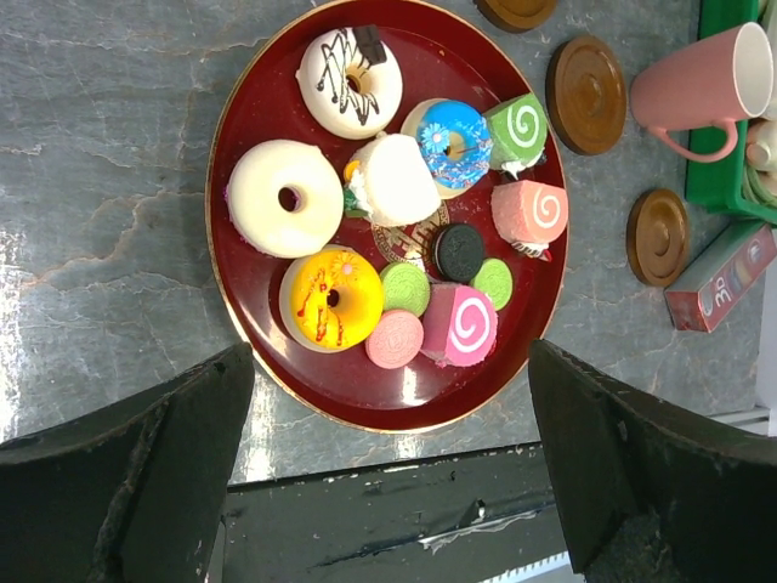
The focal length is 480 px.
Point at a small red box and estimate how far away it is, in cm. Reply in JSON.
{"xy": [722, 279], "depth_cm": 55.4}
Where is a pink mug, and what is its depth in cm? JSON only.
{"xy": [704, 79], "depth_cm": 43.1}
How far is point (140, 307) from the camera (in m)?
0.267
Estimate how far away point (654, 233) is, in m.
0.527
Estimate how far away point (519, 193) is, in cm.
37.1
